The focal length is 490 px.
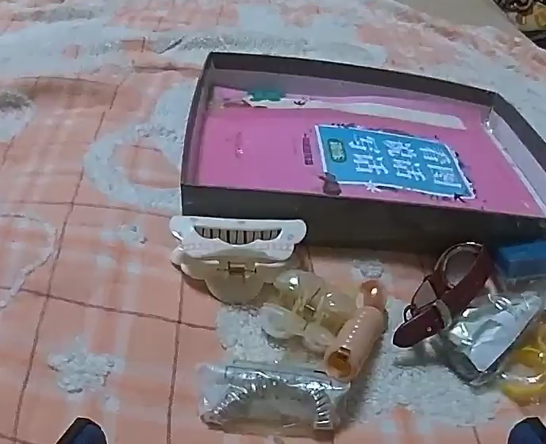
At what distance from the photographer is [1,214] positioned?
290 mm

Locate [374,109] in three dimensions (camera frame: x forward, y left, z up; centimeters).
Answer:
(46.3, -9.7, 11.2)

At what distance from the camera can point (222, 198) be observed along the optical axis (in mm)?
275

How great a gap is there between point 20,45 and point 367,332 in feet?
1.81

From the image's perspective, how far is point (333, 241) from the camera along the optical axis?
11.80 inches

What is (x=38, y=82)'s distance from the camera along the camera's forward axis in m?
0.40

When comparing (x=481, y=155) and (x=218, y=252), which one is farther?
(x=481, y=155)

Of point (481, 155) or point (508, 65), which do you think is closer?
point (481, 155)

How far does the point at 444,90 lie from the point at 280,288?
329 millimetres

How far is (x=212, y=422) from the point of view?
0.21m

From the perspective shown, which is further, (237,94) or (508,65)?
(508,65)

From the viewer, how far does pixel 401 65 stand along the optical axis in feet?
1.97

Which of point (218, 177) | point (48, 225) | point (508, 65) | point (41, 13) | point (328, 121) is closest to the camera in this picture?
point (48, 225)

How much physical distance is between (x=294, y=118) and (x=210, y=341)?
0.790 ft

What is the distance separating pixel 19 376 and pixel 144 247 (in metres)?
0.11

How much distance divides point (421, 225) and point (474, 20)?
0.84 m

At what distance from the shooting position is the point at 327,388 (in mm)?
209

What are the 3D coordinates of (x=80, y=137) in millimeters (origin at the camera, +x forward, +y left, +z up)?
(373, 156, 72)

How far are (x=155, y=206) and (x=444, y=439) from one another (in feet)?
0.75

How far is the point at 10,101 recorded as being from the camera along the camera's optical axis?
394 mm

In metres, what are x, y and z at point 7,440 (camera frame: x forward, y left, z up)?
(0.189, 0.128, -0.097)

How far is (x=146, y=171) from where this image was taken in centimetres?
34.8

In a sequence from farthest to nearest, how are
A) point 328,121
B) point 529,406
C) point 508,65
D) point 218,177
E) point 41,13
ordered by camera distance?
point 508,65
point 41,13
point 328,121
point 218,177
point 529,406
